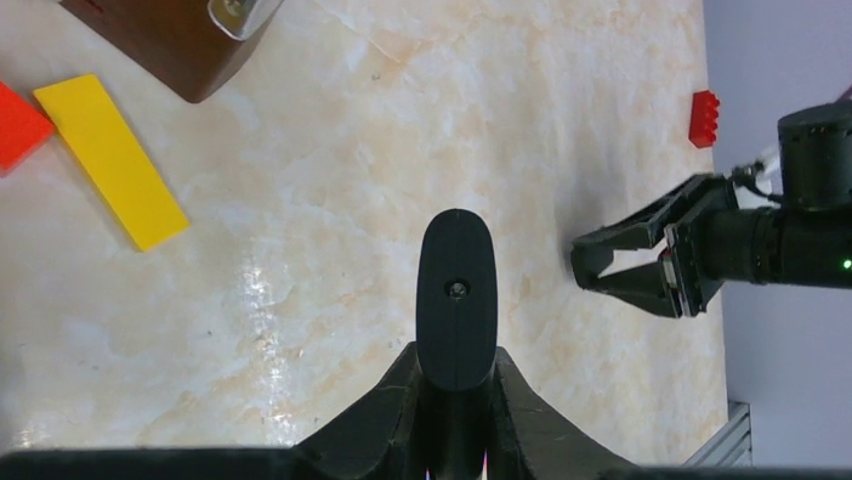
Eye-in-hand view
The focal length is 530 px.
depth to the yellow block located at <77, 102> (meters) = 0.220
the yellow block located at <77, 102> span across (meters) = 0.025
